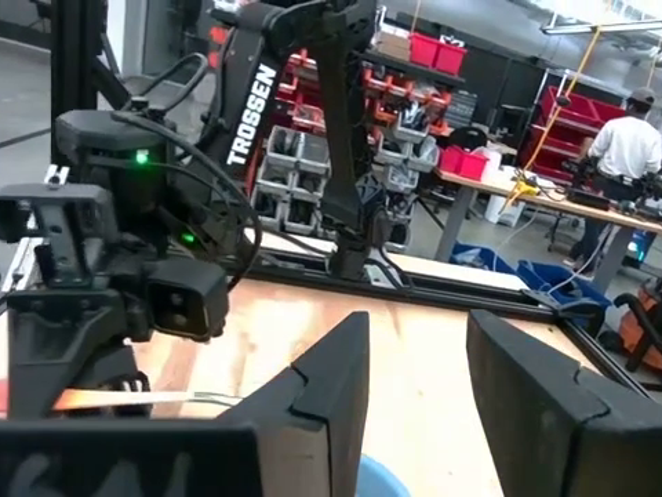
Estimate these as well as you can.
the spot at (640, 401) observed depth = 2.3 inches.
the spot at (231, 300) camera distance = 22.0 inches.
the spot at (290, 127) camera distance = 87.4 inches.
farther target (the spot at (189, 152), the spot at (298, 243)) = The spot at (298, 243).
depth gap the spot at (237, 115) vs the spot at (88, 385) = 4.9 inches.
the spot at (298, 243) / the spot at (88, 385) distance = 18.1 inches.
